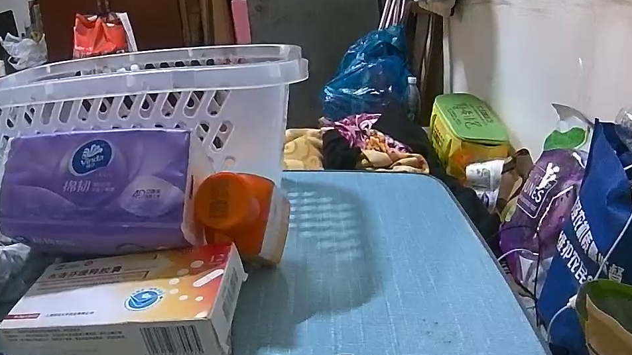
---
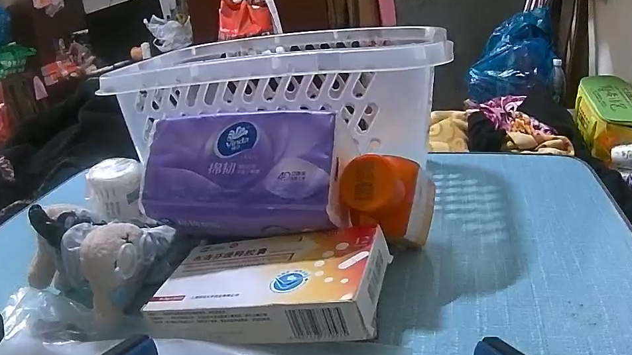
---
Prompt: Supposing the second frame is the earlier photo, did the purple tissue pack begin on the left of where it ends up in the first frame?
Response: no

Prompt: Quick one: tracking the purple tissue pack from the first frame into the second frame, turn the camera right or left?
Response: right

